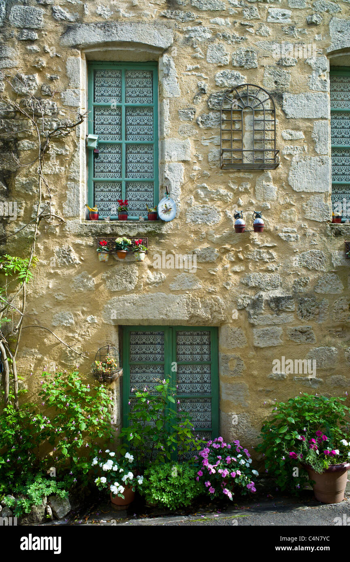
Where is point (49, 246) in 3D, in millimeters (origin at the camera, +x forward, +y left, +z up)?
(3693, 1178, 325)

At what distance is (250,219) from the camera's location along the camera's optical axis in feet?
12.4

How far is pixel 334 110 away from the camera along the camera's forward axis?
405cm

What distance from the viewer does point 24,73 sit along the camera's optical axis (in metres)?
3.74

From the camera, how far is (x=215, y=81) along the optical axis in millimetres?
3791

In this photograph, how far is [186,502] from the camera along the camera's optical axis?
3.15 m

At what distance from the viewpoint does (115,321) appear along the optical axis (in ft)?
12.1

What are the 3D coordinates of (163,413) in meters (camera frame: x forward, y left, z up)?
(3.82, 0.11, -1.28)

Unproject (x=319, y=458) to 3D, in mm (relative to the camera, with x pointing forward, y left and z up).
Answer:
(3168, -1160, -1429)

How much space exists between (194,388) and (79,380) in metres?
1.13

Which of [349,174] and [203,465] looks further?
[349,174]

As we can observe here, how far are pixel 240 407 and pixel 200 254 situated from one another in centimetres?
148

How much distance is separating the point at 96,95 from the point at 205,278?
2154 mm

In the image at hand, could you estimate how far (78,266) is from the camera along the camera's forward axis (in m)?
3.69

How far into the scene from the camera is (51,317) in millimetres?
3676

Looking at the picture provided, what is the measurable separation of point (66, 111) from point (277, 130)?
204 cm

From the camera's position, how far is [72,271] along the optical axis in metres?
3.68

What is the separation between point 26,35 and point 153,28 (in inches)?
47.5

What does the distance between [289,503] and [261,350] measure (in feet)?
4.19

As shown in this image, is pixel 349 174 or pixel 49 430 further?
pixel 349 174
